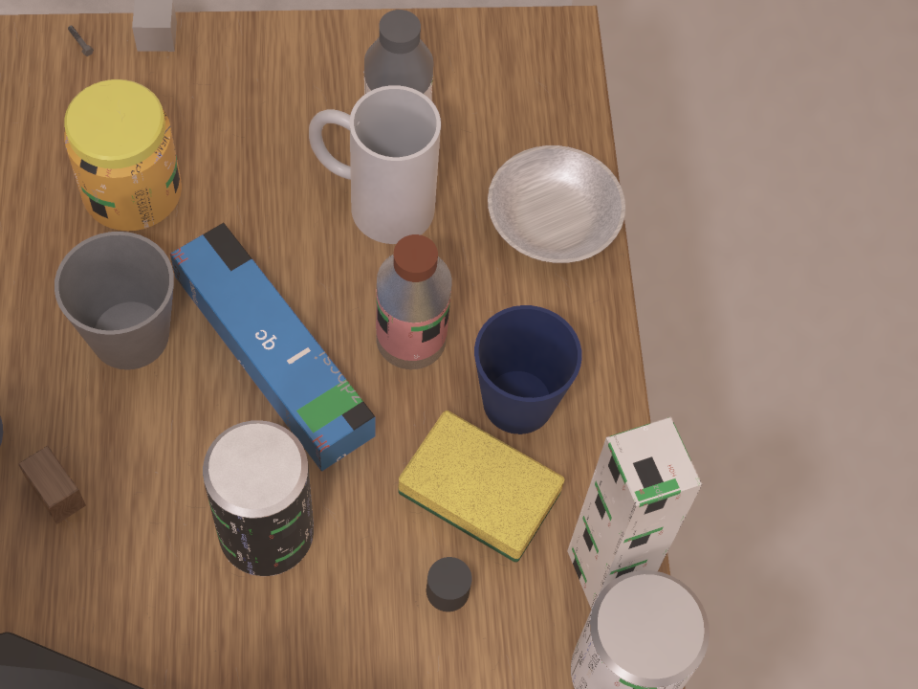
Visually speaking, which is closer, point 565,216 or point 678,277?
point 565,216

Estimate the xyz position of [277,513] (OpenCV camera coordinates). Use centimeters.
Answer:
(-11.3, 10.5, 96.1)

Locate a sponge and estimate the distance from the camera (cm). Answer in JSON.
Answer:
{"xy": [480, 485], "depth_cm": 107.3}

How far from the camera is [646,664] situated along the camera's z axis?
0.936 meters

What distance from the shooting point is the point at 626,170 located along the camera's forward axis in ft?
6.944

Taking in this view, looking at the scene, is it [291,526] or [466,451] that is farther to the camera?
[466,451]

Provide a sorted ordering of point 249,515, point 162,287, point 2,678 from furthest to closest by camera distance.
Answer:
point 162,287 > point 249,515 > point 2,678

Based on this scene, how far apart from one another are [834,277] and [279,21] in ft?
3.371

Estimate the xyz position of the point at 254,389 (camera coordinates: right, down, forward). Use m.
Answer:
(-0.149, 0.033, 1.126)

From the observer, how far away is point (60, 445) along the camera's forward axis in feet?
3.605

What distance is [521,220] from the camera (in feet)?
3.935

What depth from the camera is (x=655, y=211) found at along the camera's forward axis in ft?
6.855

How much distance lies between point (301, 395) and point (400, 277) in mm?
113

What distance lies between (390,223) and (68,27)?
33.0 cm

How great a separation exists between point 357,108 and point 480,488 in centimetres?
28.5

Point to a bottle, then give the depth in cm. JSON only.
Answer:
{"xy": [412, 303], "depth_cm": 105.8}

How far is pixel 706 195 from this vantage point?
2105 mm

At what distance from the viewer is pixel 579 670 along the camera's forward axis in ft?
3.296

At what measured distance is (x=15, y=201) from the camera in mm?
1188
